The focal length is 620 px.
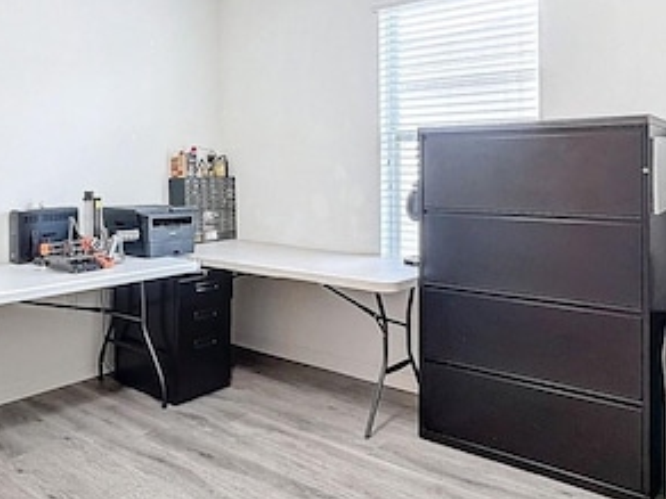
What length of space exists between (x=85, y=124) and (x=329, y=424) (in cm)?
215

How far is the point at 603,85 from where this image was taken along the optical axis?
284 centimetres

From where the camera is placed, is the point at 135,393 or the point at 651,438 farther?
the point at 135,393

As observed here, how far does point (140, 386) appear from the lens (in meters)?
3.53

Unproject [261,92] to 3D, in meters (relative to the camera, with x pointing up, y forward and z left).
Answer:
(1.08, 4.03, 0.50)

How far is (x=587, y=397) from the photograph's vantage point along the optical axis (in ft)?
8.46

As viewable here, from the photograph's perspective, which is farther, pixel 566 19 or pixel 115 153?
pixel 115 153

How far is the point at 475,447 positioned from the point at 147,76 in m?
2.79

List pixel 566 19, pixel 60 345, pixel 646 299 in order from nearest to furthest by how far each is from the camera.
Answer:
pixel 646 299 → pixel 566 19 → pixel 60 345

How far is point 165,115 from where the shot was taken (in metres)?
3.91

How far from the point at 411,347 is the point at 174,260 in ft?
4.42

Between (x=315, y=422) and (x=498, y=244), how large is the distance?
126 cm

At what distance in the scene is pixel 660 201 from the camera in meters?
2.46

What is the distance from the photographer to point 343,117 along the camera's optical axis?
145 inches

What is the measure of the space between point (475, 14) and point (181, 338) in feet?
7.54

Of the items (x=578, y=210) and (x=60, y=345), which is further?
(x=60, y=345)

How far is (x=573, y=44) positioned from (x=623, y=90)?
1.01ft

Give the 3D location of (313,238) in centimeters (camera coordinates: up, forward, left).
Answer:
(10, 393, 14)

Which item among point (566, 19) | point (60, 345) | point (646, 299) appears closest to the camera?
point (646, 299)

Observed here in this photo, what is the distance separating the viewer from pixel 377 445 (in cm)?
296

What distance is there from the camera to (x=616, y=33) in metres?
2.77

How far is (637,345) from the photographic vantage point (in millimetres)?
2446

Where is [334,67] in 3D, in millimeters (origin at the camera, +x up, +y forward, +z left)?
(1137, 3679, 6)
